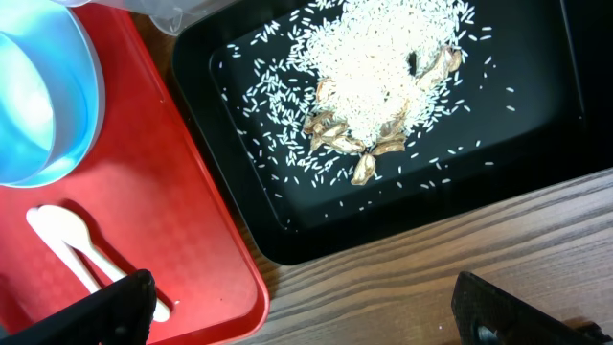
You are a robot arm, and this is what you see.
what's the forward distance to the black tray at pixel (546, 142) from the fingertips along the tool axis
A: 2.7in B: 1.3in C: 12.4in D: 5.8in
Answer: D
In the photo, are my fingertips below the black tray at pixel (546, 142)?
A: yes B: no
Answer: A
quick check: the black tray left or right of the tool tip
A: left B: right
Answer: B
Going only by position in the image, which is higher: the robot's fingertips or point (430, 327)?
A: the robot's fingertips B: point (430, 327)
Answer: A
